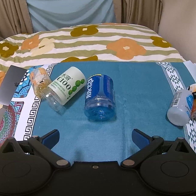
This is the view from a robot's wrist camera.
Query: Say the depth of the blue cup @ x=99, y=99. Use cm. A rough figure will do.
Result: Approximately 21cm
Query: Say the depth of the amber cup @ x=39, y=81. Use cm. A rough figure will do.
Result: Approximately 26cm
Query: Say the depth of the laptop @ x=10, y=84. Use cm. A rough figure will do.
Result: Approximately 50cm
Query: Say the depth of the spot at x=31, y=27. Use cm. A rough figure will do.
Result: Approximately 112cm
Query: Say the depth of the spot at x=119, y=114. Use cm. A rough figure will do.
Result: Approximately 26cm
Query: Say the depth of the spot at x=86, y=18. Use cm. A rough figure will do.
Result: Approximately 120cm
